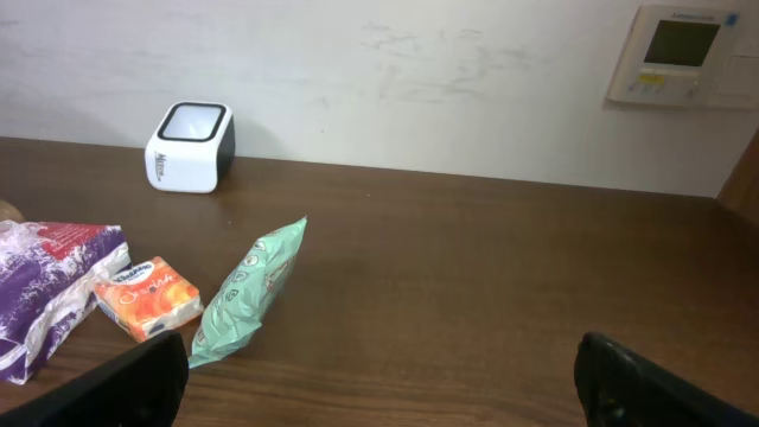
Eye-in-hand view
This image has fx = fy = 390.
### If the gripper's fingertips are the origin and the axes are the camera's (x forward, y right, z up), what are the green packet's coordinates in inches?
(6.6, -3.8, -1.3)

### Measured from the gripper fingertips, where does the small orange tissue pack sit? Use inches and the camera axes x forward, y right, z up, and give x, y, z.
(7.9, -6.9, -1.3)

